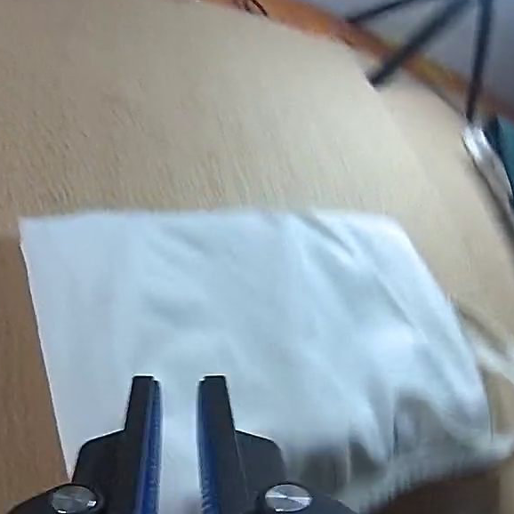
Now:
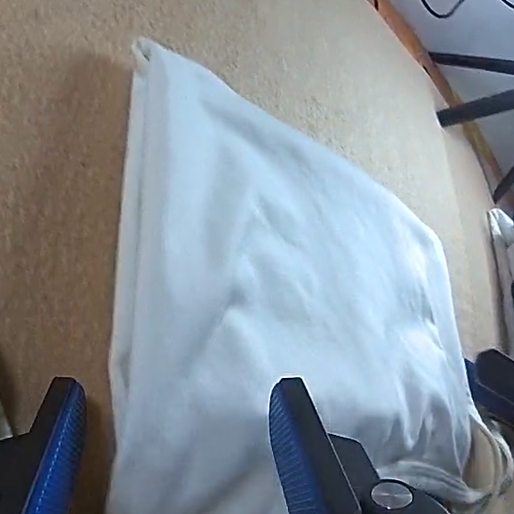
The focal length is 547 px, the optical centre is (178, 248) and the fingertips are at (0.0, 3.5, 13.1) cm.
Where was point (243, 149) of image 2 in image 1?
[130, 268]
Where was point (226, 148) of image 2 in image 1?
[107, 281]
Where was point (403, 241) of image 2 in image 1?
[338, 251]
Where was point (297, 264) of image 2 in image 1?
[214, 344]
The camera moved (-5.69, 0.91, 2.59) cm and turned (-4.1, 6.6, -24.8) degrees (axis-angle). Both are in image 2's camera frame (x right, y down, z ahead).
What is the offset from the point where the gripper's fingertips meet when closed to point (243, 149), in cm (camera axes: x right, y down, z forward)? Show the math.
Same point in image 1: (130, 268)
Lens distortion: small
With the camera's turn undone = (130, 268) rotated by (4.1, -6.6, 24.8) degrees = (72, 194)
Disparity in x = 72 - 243 = -171 px
Pixels from centre = 72 - 178 = -106 px
Depth = (focal length * move right - pixels from centre * move ahead) / disparity = (547 * (-5.69) - (-106) * 2.59) / (-171) = (-3112.43 - (-274.54)) / (-171) = -2837.89 / (-171) = 16.6 cm
Right of the camera = (x - centre x) * depth / focal length = (243 - 178) * 16.6 / 547 = 2.0 cm
Down from the camera = (y - centre y) * depth / focal length = (149 - 248) * 16.6 / 547 = -3.0 cm
Offset = (right, down, depth) - fingertips = (2.0, -3.0, 16.6) - (0.0, 3.5, 13.1) = (2.0, -6.5, 3.5) cm
If I closed now, would that point be between the fingertips? no
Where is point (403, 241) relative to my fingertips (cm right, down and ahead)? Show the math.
Same point in image 1: (338, 251)
Lens distortion: significant, but it mostly cancels in the depth
With the camera's turn undone = (338, 251) rotated by (4.1, -6.6, 24.8) degrees = (266, 265)
Disparity in x = 266 - 403 = -137 px
Pixels from centre = 266 - 178 = 88 px
Depth = (focal length * move right - pixels from centre * move ahead) / disparity = (547 * (-5.69) - 88 * 2.59) / (-137) = (-3112.43 - 227.92) / (-137) = -3340.35 / (-137) = 24.4 cm
Right of the camera ~ 10.7 cm
Down from the camera ~ -0.3 cm
Offset = (right, down, depth) - fingertips = (10.7, -0.3, 24.4) - (0.0, 3.5, 13.1) = (10.7, -3.8, 11.3) cm
If I closed now, would that point be between the fingertips? no
